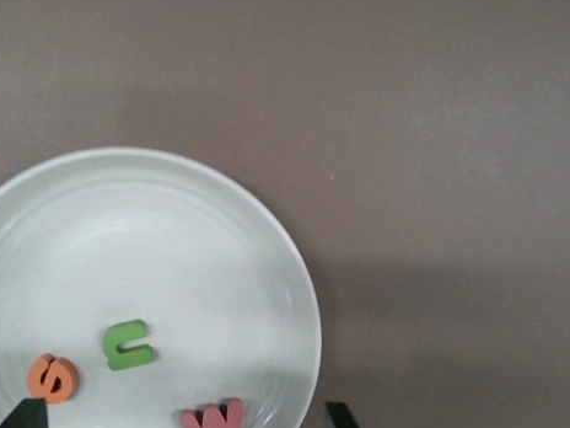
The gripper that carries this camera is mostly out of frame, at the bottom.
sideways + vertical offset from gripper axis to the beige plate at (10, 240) Go 96 millimeters to the left and 50 millimeters up.
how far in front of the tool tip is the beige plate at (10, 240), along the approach Something like 86 millimeters.
